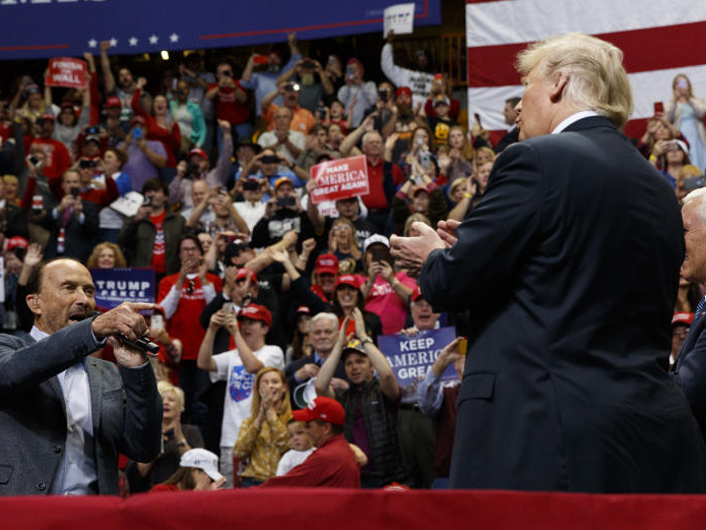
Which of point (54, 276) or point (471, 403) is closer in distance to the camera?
point (471, 403)

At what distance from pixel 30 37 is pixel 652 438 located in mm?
14762

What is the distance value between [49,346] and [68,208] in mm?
8669

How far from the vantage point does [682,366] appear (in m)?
3.27

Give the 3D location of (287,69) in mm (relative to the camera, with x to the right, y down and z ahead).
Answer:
(-782, -2345, 14731)

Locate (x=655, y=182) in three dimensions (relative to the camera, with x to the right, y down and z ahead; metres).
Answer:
(0.67, -0.18, 2.69)

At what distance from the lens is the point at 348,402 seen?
8500 mm

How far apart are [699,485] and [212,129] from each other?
12729mm

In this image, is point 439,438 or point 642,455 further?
point 439,438

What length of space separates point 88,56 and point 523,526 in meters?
14.3

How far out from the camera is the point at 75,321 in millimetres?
3798

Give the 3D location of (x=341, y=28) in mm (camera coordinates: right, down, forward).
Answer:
(-134, -2828, 14699)

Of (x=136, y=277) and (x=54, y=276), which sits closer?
(x=54, y=276)

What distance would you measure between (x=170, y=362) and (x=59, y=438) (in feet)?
18.4

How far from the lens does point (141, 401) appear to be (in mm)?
3717

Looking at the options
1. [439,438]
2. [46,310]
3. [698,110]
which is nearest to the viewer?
[46,310]

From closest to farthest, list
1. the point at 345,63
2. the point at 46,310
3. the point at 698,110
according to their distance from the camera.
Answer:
1. the point at 46,310
2. the point at 698,110
3. the point at 345,63

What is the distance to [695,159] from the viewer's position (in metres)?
11.4

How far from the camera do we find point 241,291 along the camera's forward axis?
952cm

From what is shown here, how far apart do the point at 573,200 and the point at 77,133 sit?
12758mm

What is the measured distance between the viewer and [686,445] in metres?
2.55

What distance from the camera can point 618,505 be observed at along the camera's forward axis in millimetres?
1910

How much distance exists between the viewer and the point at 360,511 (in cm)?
193
